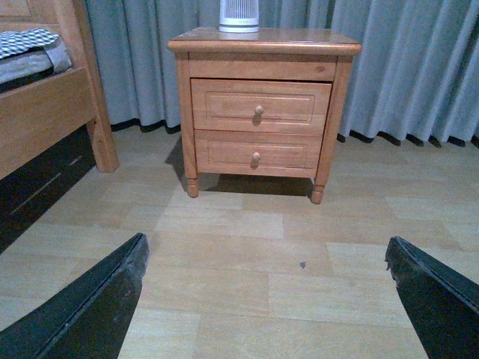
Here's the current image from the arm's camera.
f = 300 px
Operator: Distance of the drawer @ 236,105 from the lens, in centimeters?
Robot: 81.6 centimeters.
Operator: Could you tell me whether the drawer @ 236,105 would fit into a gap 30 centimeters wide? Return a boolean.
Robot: True
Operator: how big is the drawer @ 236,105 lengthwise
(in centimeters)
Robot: 36.8 centimeters.
